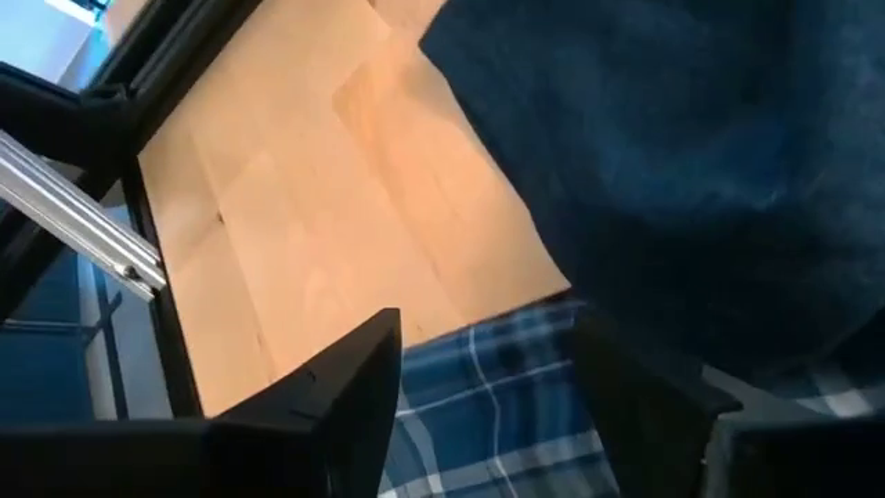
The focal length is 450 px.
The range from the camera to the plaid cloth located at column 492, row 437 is six inches.
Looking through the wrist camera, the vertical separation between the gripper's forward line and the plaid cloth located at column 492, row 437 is two inches down.
